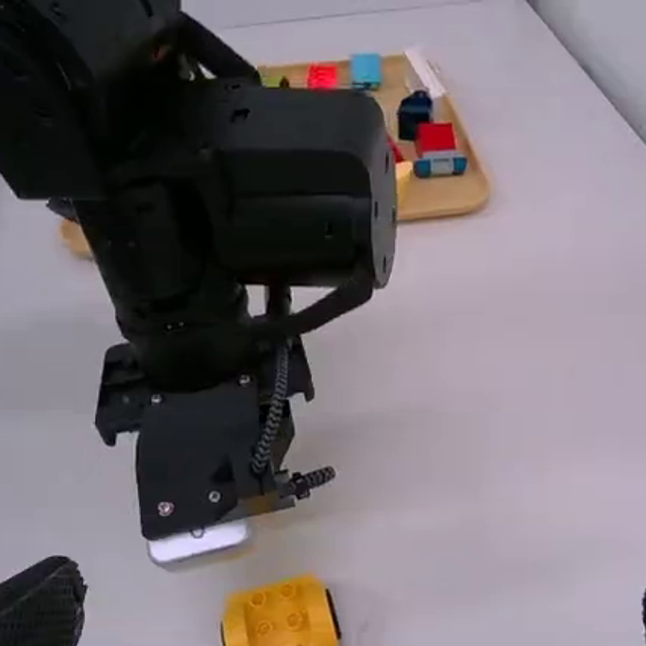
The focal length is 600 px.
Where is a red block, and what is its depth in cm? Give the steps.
Pixel: (434, 136)
Edges: (417, 140), (454, 133)
Size in the image = √((454 − 417)² + (140 − 133)²) = 38 px
Actual size ≈ 3.6 cm
Depth = focal length × actual size ÷ size in the image = 600 × 3.6 ÷ 38 = 56.8 cm
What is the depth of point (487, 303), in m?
0.47
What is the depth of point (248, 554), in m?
0.35
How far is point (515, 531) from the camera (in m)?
0.36
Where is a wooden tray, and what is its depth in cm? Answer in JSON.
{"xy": [431, 197], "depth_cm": 54.2}
